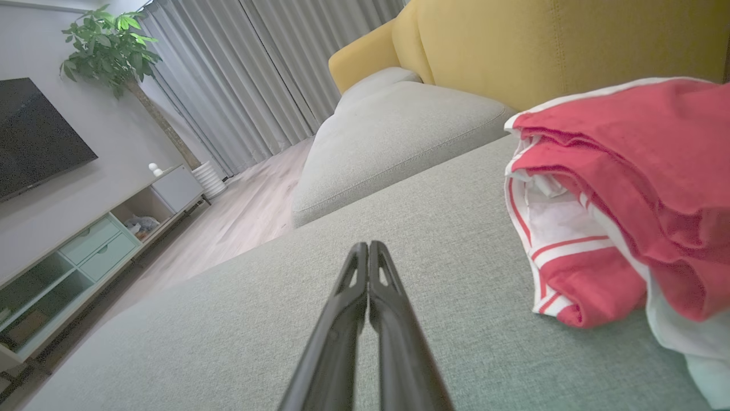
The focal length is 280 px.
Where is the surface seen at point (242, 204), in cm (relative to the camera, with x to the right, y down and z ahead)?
(-104.7, -20.6, 238.1)

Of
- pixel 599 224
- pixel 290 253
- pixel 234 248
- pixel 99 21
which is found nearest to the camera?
pixel 599 224

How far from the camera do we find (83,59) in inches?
91.46

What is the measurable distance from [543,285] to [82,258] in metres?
2.43

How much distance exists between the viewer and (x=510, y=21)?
51.0 centimetres

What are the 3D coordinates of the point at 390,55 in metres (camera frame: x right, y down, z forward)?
(0.218, -1.499, 2.424)

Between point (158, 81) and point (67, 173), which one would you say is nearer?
point (67, 173)

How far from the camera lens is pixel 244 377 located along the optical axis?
8.72 inches

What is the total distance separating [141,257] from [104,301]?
0.60 meters

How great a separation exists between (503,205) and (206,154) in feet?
13.48

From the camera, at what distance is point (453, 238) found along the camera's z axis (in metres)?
0.24

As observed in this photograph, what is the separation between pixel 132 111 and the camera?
2.77m

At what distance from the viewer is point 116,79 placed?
2576mm

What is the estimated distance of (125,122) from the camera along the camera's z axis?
2659mm

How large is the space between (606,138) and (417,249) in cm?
15.0

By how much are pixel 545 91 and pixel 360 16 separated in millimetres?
3246

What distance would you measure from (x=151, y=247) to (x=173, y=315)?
2772 millimetres

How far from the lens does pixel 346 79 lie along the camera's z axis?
2.64m

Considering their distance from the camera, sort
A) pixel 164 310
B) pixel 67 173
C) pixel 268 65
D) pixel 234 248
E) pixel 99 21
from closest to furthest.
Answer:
pixel 164 310
pixel 234 248
pixel 67 173
pixel 99 21
pixel 268 65

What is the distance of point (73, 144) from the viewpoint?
6.791 ft

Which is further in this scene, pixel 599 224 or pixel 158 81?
pixel 158 81

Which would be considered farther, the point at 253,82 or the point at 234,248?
the point at 253,82

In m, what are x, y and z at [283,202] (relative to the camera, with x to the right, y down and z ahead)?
(-0.554, -0.171, 1.891)
